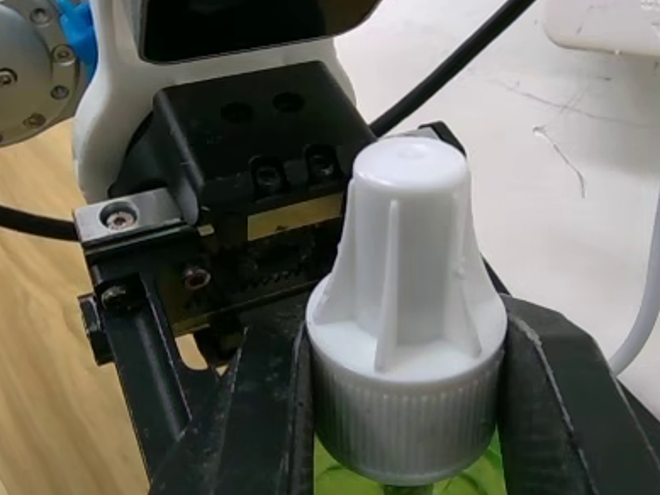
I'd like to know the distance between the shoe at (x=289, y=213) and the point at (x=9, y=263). can't see any shoe
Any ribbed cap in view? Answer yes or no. yes
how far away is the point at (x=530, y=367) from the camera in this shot 76mm
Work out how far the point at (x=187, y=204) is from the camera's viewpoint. 118mm
